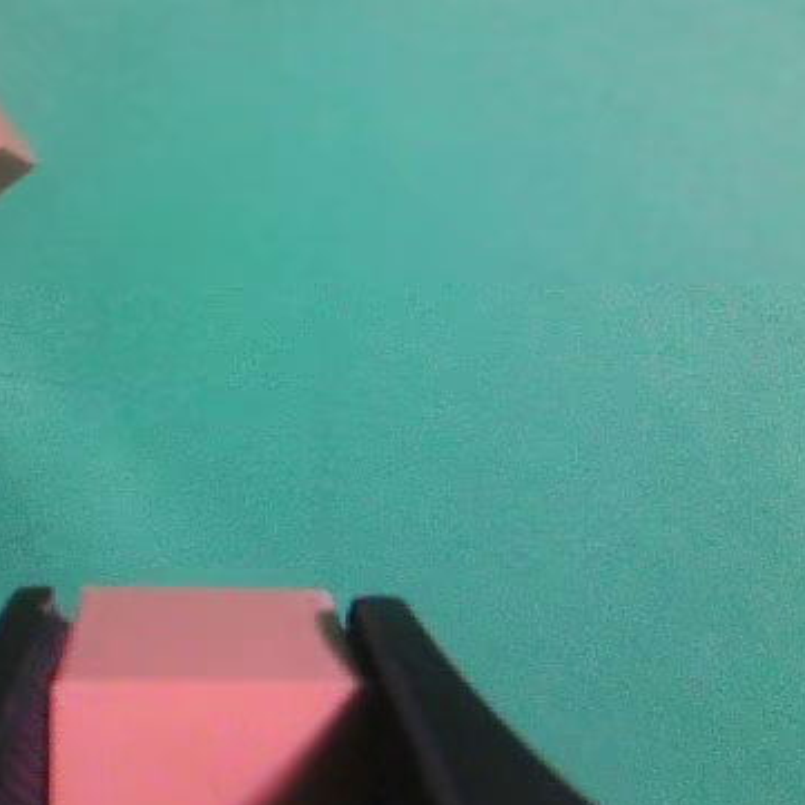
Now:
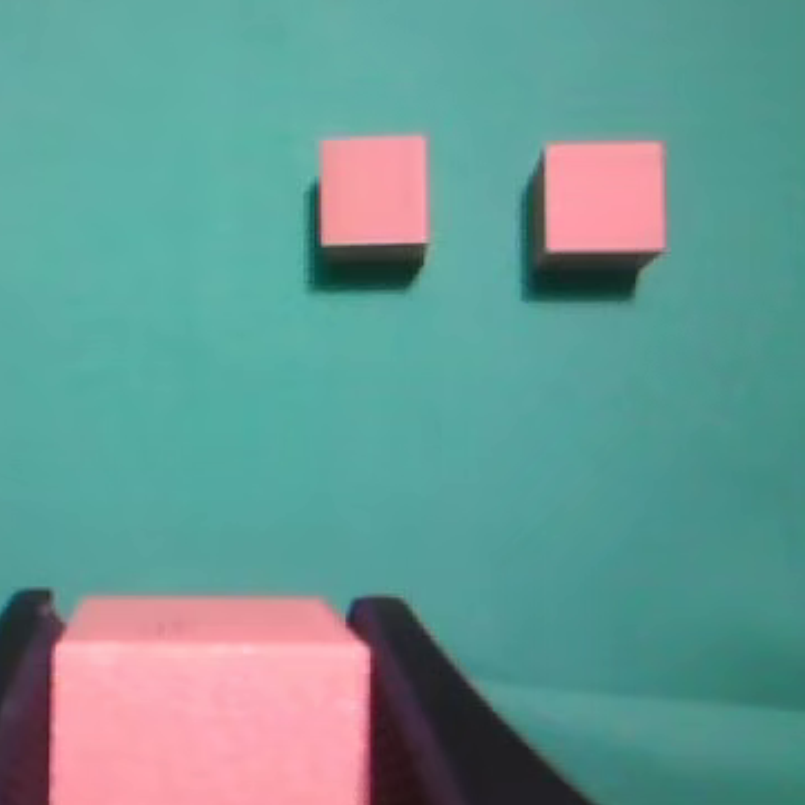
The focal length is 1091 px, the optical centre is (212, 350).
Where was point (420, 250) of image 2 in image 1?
out of view
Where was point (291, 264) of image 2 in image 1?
out of view
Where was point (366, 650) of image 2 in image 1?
on the gripper
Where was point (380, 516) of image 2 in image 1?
out of view
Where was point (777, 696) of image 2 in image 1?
out of view
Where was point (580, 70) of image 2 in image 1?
out of view
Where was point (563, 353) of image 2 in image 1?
out of view
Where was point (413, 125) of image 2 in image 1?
out of view
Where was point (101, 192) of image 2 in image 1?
out of view
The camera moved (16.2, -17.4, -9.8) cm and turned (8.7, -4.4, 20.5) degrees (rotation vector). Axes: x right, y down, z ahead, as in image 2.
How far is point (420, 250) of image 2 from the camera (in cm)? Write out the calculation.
Match in image 1: out of view, so can't triangulate
Depth by eye ≈ 30.8 cm
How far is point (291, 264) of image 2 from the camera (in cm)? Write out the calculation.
Match in image 1: out of view, so can't triangulate
Depth by eye ≈ 33.7 cm
